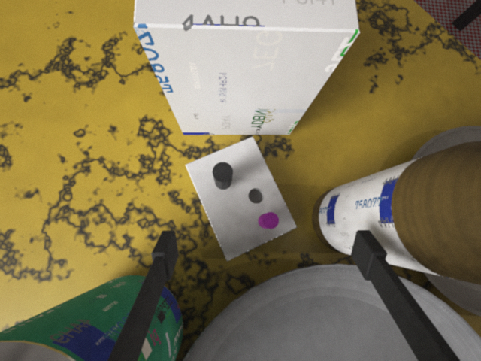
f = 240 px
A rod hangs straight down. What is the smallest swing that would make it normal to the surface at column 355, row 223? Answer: Around 90 deg.
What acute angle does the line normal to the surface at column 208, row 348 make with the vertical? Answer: Around 30 deg.
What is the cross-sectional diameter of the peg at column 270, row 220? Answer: Around 1.1 cm.
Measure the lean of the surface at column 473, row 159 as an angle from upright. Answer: Around 23 deg.
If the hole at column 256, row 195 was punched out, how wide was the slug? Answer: Around 1.2 cm.
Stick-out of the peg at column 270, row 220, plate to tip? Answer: Around 2.2 cm.
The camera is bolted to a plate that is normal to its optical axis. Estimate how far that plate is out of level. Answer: Around 11 deg.
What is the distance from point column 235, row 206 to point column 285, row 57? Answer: Around 10.3 cm.
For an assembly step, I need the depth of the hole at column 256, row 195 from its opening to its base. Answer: Around 0.8 cm.
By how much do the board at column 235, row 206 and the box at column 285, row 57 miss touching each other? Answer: Around 0.7 cm.
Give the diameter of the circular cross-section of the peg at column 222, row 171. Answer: Around 1.3 cm.
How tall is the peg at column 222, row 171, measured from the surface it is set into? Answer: Around 3.2 cm.
